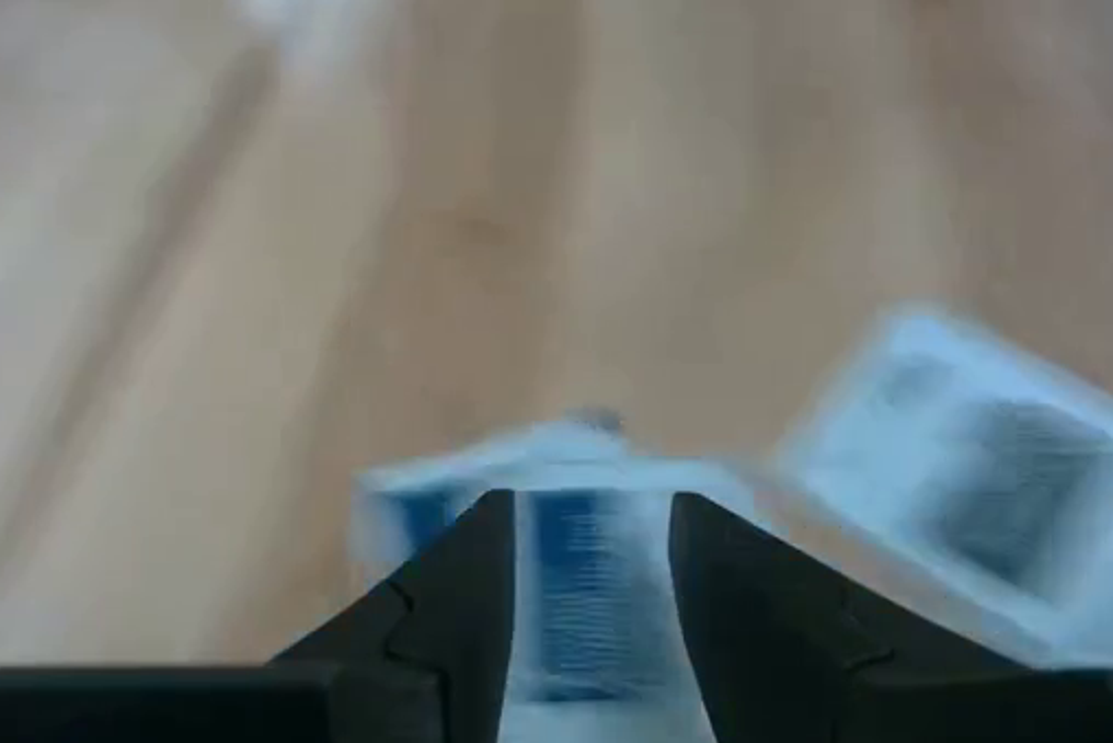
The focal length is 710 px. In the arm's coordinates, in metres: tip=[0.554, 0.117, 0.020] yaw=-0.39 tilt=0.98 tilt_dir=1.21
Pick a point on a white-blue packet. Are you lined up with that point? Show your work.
White-blue packet: at (579, 575)
Going straight down, the gripper lands at: (591, 574)
Error right in the picture ≈ -0.002 m
Error up in the picture ≈ -0.001 m
Picture right, in the arm's axes = (cos(yaw), sin(yaw)) = (cos(-0.39), sin(-0.39)) = (0.925, -0.380)
Picture up, in the arm's axes = (-sin(yaw), cos(yaw)) = (0.380, 0.925)
Move = error right * picture right + error up * picture up = -0.002 * (0.925, -0.380) + (-0.001) * (0.380, 0.925) = (-0.002, 0.000) m
Goal = tip + move = (0.554, 0.117) + (-0.002, 0.000) = (0.552, 0.117) m
Distance to move = sqrt((-0.002)^2 + 0.000^2) = 0.002 m
Lined up (within 0.02 m)? 0.002 < 0.02, so yes
